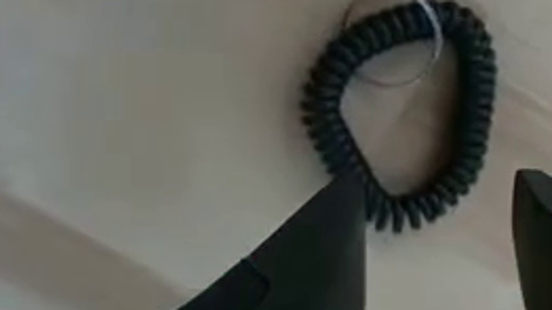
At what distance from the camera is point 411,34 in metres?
0.16

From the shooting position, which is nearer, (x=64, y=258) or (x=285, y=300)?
(x=285, y=300)

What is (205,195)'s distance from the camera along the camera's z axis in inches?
6.97

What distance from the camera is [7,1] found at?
0.548ft

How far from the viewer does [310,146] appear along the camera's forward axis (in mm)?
173

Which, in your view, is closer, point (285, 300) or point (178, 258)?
point (285, 300)

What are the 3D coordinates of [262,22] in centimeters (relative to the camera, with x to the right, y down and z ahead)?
(-0.3, -3.2, 16.7)

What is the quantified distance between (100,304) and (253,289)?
0.12 metres

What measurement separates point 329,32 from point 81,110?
0.204 ft

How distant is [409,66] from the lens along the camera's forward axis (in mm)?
168

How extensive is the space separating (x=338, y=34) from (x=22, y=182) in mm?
84

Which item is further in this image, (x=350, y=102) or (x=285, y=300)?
(x=350, y=102)

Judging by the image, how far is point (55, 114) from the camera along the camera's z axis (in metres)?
0.17

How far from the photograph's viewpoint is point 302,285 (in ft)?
0.23

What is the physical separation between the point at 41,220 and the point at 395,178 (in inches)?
3.43

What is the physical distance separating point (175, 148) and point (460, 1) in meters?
0.08

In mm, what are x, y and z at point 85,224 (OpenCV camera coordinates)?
(-45, 16, 179)

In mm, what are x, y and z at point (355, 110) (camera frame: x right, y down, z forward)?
(20, -11, 171)

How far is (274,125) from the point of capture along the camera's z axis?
172 millimetres

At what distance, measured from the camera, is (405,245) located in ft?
0.59
